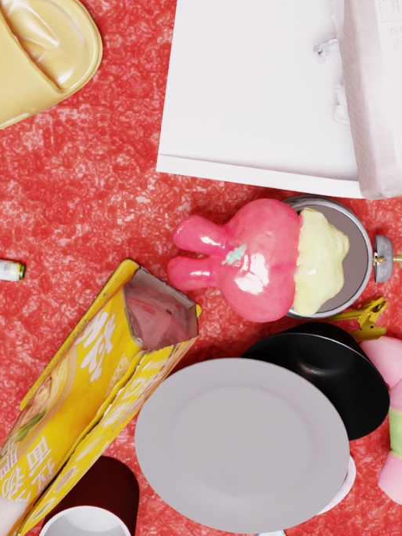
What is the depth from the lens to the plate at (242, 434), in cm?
59.4
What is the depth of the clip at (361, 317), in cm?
59.9
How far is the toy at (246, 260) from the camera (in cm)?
52.6
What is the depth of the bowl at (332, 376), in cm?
58.6
